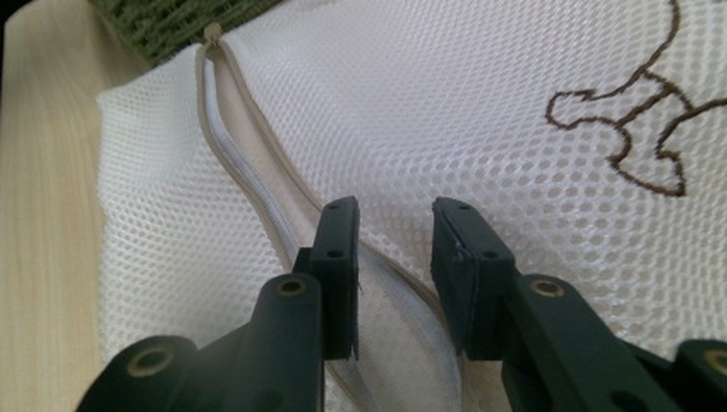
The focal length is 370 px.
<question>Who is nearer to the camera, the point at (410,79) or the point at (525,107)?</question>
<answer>The point at (525,107).</answer>
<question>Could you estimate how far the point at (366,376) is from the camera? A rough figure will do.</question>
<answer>About 11 cm.</answer>
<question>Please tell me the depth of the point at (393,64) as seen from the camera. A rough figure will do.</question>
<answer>About 16 cm.</answer>
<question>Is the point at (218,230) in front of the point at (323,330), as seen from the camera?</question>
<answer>No.</answer>
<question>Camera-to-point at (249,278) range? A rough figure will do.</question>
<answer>About 12 cm.</answer>
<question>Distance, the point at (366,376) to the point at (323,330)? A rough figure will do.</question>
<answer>About 6 cm.</answer>
